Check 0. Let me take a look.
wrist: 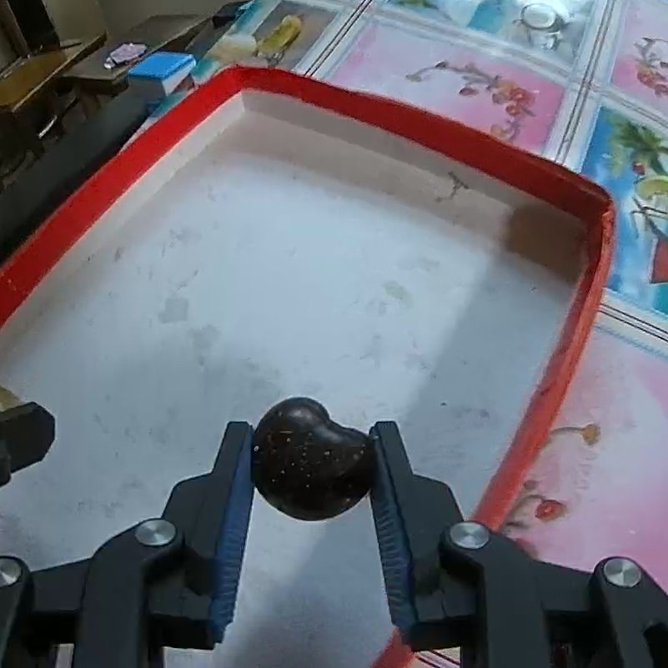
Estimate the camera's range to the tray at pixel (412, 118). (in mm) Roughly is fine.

The tray at pixel (412, 118) sits 206 millimetres from the camera.

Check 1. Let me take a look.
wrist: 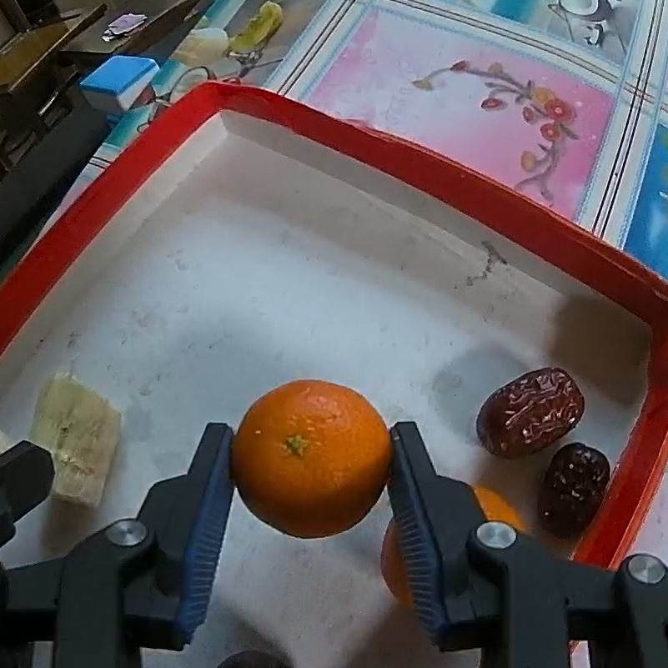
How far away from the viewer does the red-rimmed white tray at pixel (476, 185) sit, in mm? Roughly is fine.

The camera is separated from the red-rimmed white tray at pixel (476, 185) by 147 millimetres.

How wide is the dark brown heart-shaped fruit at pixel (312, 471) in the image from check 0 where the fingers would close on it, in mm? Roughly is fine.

To fit around the dark brown heart-shaped fruit at pixel (312, 471) in the image from check 0, the fingers should spread 29 millimetres.

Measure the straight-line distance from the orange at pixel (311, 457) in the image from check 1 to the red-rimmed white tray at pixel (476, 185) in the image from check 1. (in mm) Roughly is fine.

The real-world distance between the orange at pixel (311, 457) in the image from check 1 and the red-rimmed white tray at pixel (476, 185) in the image from check 1 is approximately 97 millimetres.

